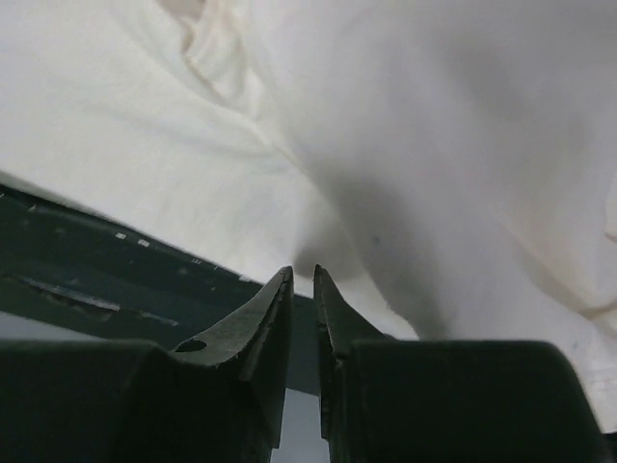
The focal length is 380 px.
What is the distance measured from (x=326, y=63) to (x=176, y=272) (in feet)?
0.45

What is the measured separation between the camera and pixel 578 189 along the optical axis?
0.428 feet

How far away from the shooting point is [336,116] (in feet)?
0.38

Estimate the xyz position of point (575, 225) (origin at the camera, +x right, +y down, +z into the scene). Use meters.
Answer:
(0.096, -0.002, 0.139)

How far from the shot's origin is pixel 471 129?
120 mm

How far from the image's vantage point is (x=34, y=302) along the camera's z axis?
23.1cm

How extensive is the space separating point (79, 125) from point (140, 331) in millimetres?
148

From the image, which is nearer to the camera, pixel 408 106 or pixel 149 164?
pixel 408 106

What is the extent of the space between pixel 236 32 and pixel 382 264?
4.01 inches

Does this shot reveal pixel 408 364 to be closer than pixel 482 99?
Yes

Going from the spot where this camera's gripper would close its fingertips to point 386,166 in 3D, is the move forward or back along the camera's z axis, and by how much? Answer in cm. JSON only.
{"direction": "back", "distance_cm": 2.3}

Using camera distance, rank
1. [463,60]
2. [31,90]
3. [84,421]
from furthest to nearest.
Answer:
[31,90], [463,60], [84,421]

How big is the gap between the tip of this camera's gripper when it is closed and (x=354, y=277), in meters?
0.03

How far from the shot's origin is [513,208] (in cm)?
13.8

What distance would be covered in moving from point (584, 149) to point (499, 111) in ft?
0.10

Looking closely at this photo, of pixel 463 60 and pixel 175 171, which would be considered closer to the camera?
pixel 463 60

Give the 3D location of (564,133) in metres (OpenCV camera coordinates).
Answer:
(0.078, -0.030, 0.119)

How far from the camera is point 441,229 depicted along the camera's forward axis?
142mm

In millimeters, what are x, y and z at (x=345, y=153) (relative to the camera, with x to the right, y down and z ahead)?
(10, -25, 125)

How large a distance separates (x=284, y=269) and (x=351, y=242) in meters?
0.03

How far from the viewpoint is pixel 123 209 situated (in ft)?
0.55

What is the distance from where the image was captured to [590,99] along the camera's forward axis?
0.360 ft

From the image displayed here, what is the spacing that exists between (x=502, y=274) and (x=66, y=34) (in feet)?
0.58

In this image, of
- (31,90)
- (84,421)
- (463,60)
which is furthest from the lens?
(31,90)

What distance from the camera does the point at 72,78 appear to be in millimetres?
127

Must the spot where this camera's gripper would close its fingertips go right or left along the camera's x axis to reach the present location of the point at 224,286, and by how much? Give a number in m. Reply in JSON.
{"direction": "left", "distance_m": 0.044}

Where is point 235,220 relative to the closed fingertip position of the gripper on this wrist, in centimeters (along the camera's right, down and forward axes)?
(-2.9, -2.2, 1.3)
